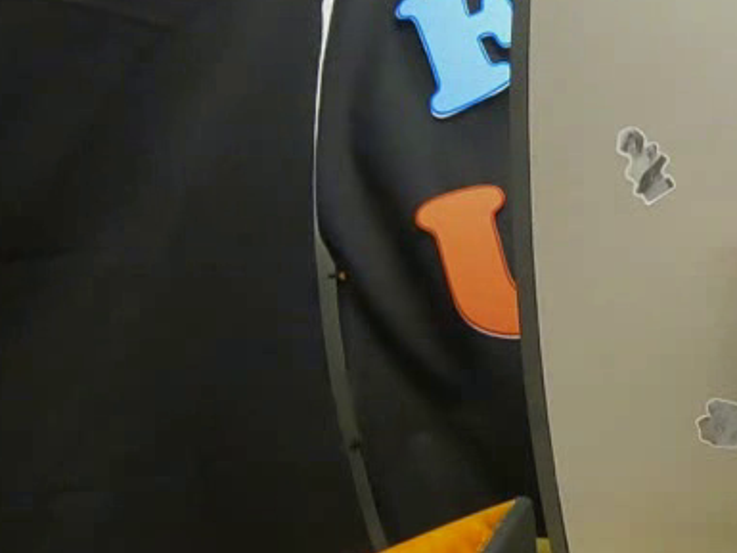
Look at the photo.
Range to point (441, 46)? In centimeters, please. Tell me briefly.
The distance from the camera to point (441, 46) is 105.2 cm.

Camera-to-point (257, 173) range? In centimeters, please. Tell me briefly.
The camera depth at point (257, 173) is 98.7 cm.

Determine whether point (293, 326) is located at a distance greater than 70 cm from the camera. Write 1 for yes and 0 for no.
1

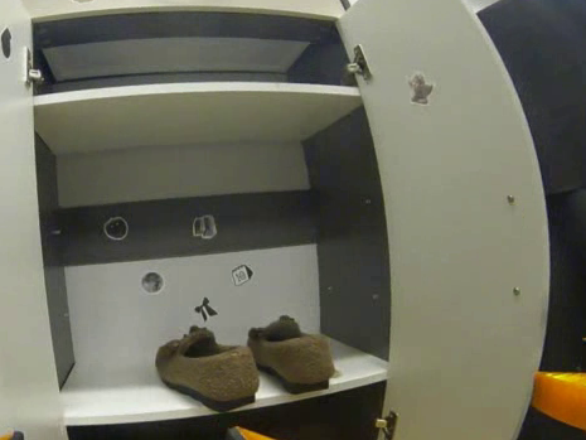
Range to point (53, 105)? In centimeters, please. Tell me briefly.
The distance from the camera to point (53, 105) is 40.3 cm.

Camera-to-point (342, 72) range? In centimeters, please. Tell me briefly.
The camera depth at point (342, 72) is 58.5 cm.

Determine whether point (444, 167) is located at a distance greater than 19 cm from the camera. Write 1 for yes and 0 for no.
1

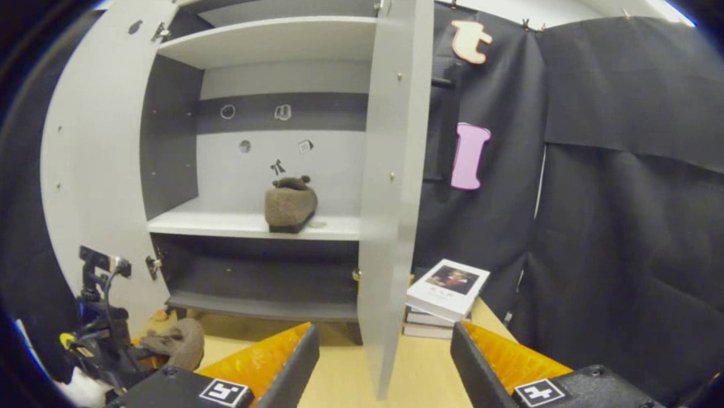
Range to point (576, 114)? In centimeters, please. Tell me briefly.
The distance from the camera to point (576, 114) is 74.2 cm.

Camera-to-point (571, 223) range? In centimeters, please. Tell me briefly.
The camera depth at point (571, 223) is 79.7 cm.

Determine whether point (449, 373) is located at a distance greater than 100 cm from the camera. Write 1 for yes and 0 for no.
0

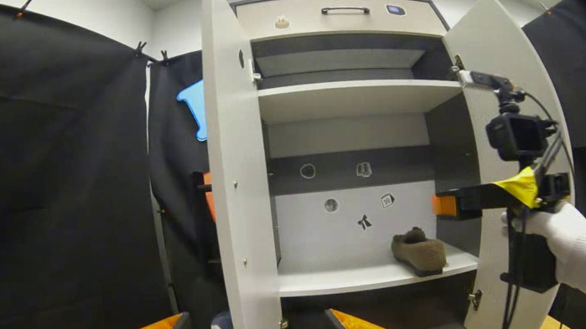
Range to point (306, 326)? In centimeters, please. Tell me briefly.
The distance from the camera to point (306, 326) is 55.2 cm.

Camera-to-point (294, 228) range? In centimeters, please. Tell me briefly.
The camera depth at point (294, 228) is 71.3 cm.

Determine whether point (95, 52) is located at a distance greater than 50 cm from the camera. Write 1 for yes and 0 for no.
1

